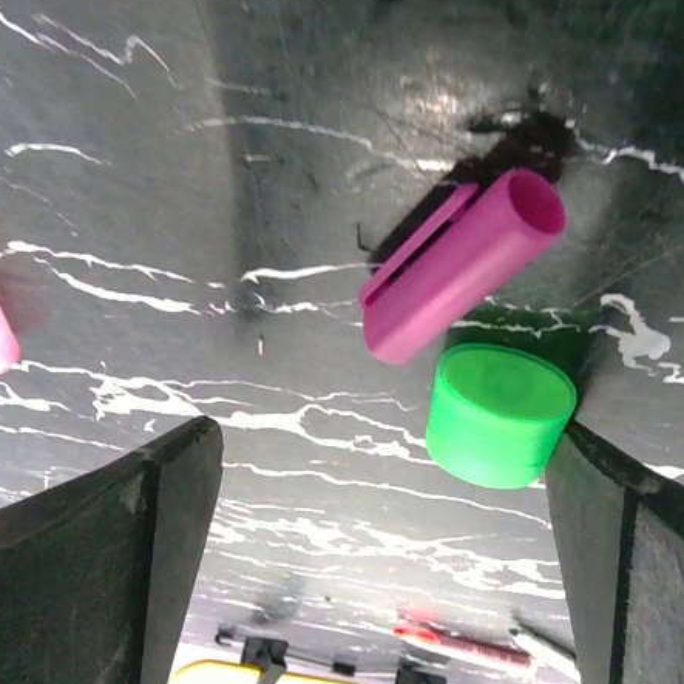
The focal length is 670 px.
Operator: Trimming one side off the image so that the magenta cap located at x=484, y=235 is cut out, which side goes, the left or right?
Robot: right
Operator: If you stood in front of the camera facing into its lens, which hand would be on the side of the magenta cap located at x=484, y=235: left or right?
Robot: left
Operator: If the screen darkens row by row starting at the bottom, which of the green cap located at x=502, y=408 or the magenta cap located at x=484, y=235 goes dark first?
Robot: the green cap
